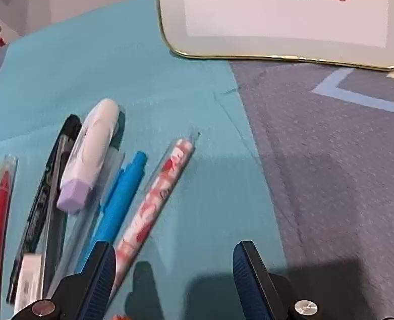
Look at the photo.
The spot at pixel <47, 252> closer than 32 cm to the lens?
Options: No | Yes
Yes
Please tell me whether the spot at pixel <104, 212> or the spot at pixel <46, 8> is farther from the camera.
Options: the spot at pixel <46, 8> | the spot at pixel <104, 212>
the spot at pixel <46, 8>
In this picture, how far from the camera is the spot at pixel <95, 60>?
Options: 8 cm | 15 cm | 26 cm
26 cm
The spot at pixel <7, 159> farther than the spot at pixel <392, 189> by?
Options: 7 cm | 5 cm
7 cm
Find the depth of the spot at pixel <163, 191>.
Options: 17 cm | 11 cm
17 cm
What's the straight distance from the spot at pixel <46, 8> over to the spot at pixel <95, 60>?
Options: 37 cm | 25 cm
37 cm
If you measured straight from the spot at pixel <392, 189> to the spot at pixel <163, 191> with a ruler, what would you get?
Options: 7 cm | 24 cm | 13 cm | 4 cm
13 cm
